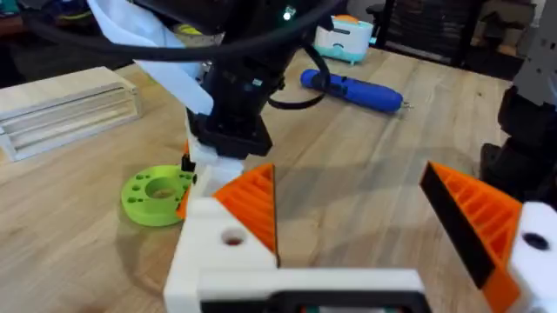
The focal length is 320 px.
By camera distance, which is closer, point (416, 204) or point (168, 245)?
point (168, 245)

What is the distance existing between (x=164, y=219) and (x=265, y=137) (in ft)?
0.513

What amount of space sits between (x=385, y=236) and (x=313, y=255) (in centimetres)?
9.1

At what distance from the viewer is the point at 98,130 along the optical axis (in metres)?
0.478

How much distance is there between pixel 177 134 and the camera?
49.4cm

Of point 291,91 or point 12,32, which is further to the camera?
point 12,32

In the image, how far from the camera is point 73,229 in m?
0.336

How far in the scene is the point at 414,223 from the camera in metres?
0.386

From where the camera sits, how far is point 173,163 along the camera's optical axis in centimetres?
43.5

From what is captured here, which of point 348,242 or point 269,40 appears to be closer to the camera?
point 269,40

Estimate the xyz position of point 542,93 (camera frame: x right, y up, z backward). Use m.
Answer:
(0.285, 0.071, -0.338)

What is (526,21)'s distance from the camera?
155.2 centimetres

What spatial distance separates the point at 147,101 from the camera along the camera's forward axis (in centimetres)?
56.7

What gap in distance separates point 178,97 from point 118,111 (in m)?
0.322

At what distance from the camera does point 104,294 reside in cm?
28.5

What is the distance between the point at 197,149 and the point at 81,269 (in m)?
0.170

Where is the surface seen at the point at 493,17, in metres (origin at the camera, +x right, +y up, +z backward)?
(1.067, 0.699, -1.558)

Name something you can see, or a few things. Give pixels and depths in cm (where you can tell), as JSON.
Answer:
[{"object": "lime-green ring", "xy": [157, 193]}, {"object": "empty holder", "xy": [137, 203], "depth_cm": 34.7}]
